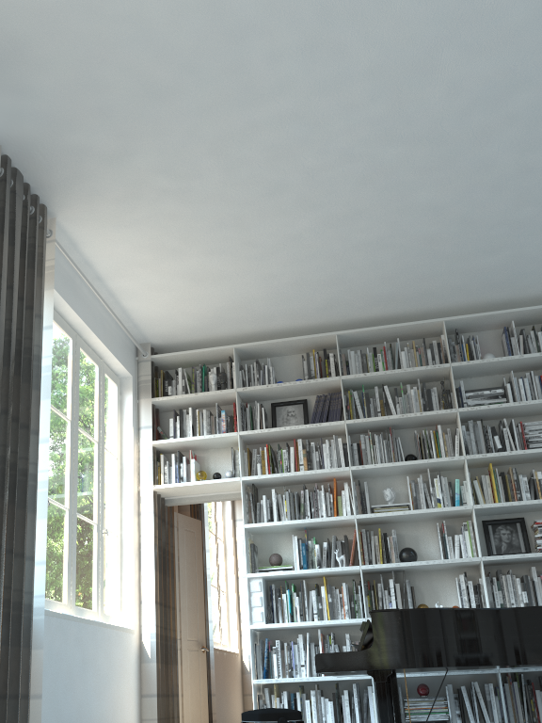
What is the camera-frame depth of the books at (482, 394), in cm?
646.5
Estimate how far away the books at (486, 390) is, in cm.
647.9
